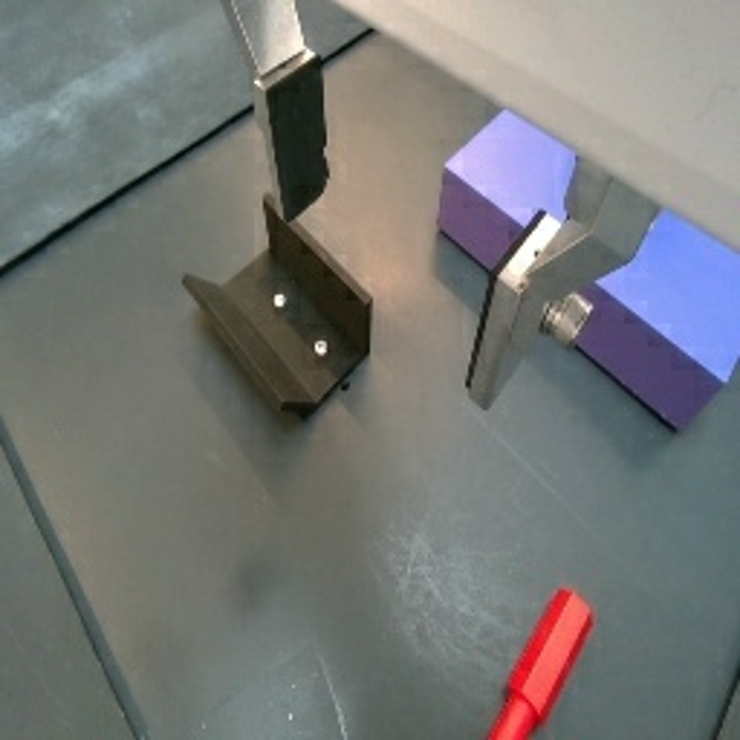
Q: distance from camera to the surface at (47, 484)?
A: 307 mm.
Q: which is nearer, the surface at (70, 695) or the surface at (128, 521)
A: The surface at (70, 695).
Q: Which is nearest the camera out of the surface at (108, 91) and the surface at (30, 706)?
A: The surface at (30, 706).
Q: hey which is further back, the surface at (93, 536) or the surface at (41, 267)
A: The surface at (41, 267).
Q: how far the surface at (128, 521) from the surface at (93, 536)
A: 22 mm.
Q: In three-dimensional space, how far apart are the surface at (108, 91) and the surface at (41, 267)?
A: 139 mm.
